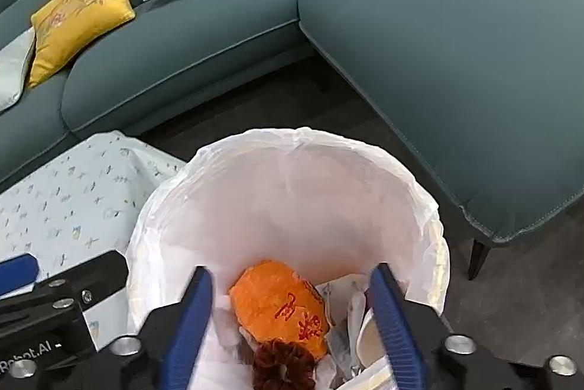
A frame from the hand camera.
How far does the white plastic bag at (323, 204) sit from the orange wrapper at (277, 305)?
A) 0.125 m
B) 0.086 m
Answer: A
I'd like to know the width of the orange wrapper at (277, 305).
A) 0.087 m
B) 0.041 m
Answer: A
What is the distance between the camera and the white plastic bag at (323, 204)?
A) 0.731 m
B) 0.381 m
C) 1.401 m
Answer: B
